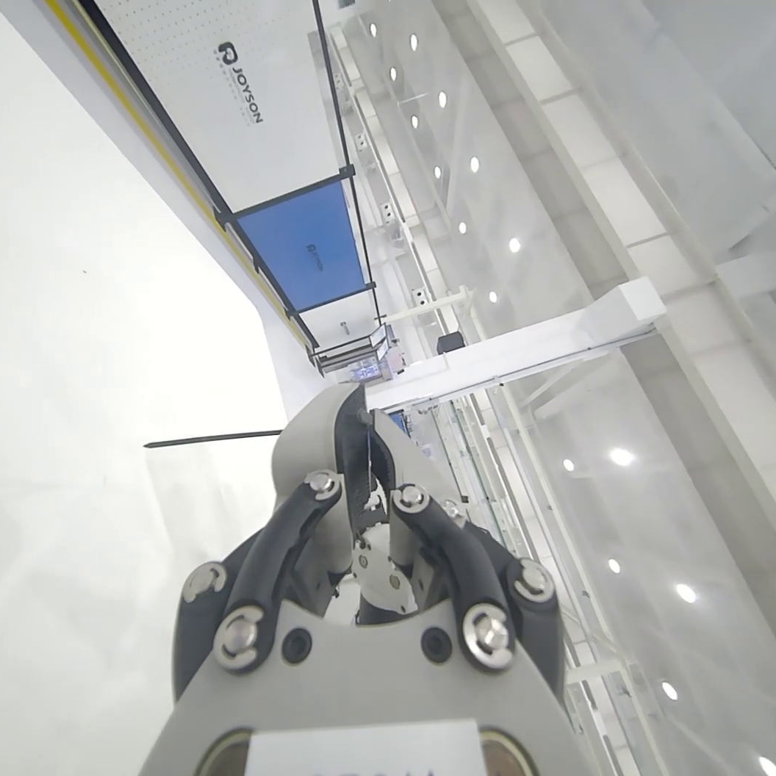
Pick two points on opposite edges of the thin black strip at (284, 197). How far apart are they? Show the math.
True span ≈ 97.3 cm
Edge pixels: (223, 222), (354, 169)
Span in pixels = sqrt((354 - 223)^2 + (222 - 169)^2) = 141 px
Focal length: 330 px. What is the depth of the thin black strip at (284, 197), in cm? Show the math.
Distance from the camera = focal length * true span / span in pixels = 330 * 97.3 / 141 = 227.7 cm
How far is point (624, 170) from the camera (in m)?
2.75
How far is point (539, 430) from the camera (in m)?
4.80
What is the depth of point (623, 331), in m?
2.55
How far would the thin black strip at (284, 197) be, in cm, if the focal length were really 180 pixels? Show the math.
Distance from the camera = focal length * true span / span in pixels = 180 * 97.3 / 141 = 124.2 cm
